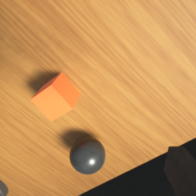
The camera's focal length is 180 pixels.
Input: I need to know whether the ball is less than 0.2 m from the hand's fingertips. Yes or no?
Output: Yes.
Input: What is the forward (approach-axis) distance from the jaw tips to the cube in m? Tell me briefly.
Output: 0.126 m or so.
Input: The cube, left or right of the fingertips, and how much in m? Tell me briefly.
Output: Something like 0.031 m to the left.
